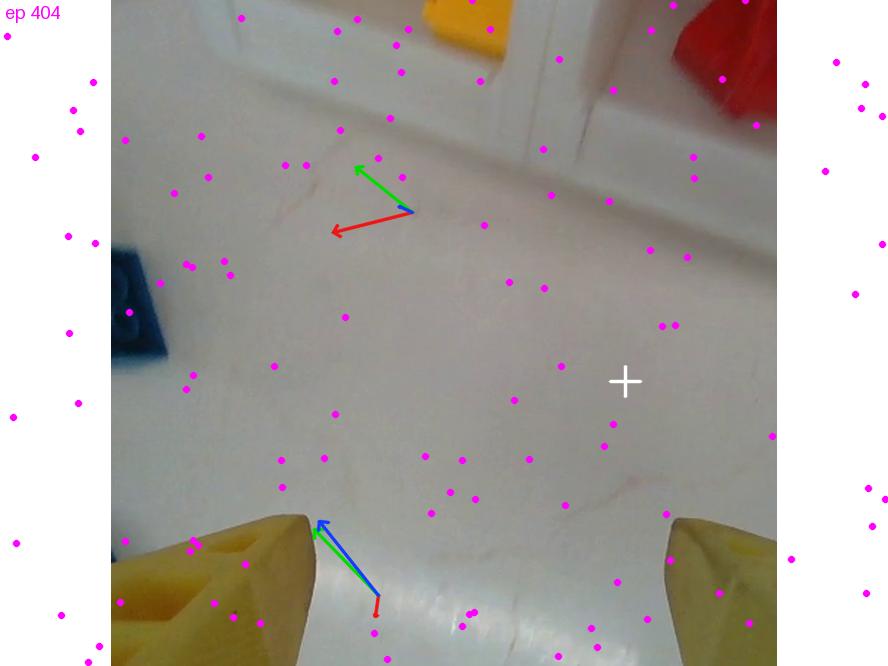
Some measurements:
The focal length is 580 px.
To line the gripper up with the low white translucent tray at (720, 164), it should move 6.2 cm to the right and 4.5 cm up.
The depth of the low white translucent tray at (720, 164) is 15.5 cm.
